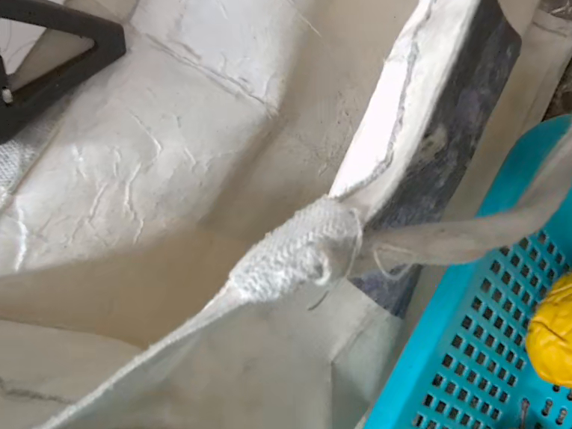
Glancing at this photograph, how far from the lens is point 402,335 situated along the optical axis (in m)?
0.277

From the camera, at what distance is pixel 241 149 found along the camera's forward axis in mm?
317

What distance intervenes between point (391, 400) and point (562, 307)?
109 mm

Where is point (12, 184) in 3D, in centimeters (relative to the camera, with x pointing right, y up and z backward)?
(-13.5, 1.5, -27.6)

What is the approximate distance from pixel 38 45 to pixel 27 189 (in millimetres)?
68

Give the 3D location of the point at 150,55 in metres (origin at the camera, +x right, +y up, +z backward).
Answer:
(-0.073, 0.083, -0.293)

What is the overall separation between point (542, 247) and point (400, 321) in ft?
0.318

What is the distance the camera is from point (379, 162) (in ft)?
0.505

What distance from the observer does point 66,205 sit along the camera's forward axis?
28.6 cm

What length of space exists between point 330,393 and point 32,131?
0.193 metres

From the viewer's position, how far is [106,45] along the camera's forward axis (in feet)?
0.895

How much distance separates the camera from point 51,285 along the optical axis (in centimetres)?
29.1

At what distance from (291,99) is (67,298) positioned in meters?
0.169

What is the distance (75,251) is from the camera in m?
0.292

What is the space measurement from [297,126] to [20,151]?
0.155 metres

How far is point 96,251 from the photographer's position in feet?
0.976

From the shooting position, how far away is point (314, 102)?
1.106 feet

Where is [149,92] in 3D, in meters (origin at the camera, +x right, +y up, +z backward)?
(-0.074, 0.064, -0.294)
